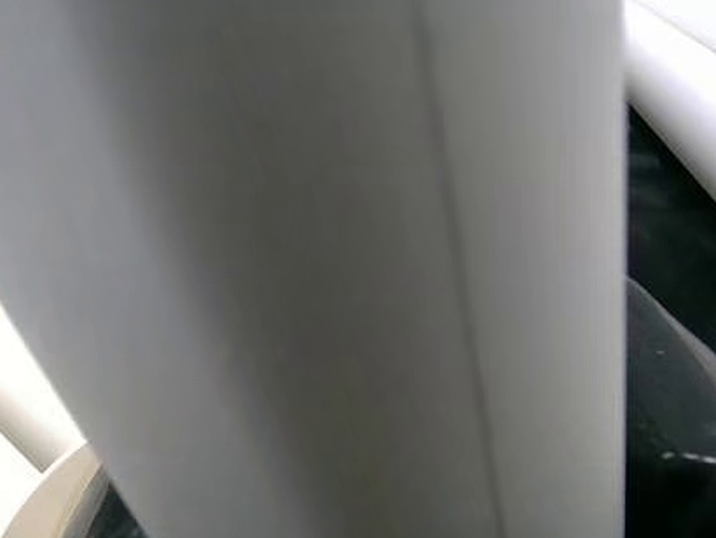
<question>Estimate how far from the lens pixel column 301, row 180 is.</question>
<answer>48 mm</answer>
<question>What depth would a depth sensor at the camera report for pixel column 519, row 413?</question>
<answer>61 mm</answer>
<question>Estimate depth: pixel column 465, row 411.</question>
<answer>60 mm</answer>
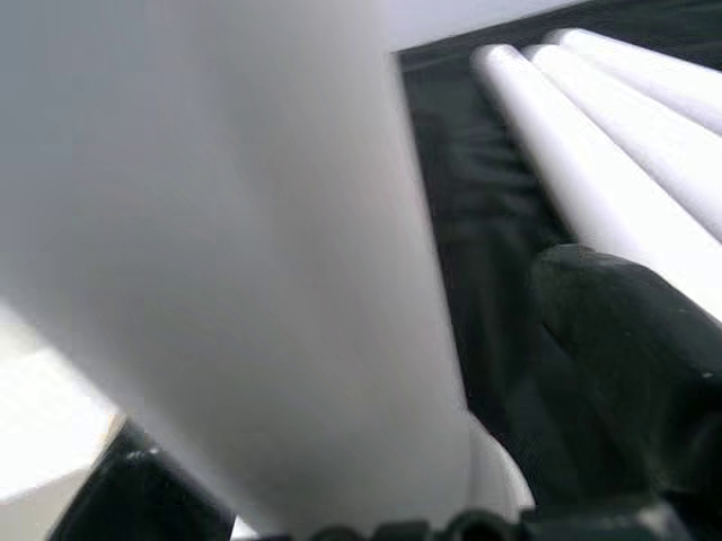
<question>Estimate how far from the lens pixel column 678, row 307 is.</question>
<answer>70 mm</answer>
<question>What depth would a depth sensor at the camera report for pixel column 332, row 342?</question>
<answer>74 mm</answer>
<question>Estimate depth: pixel column 248, row 125.</question>
<answer>61 mm</answer>
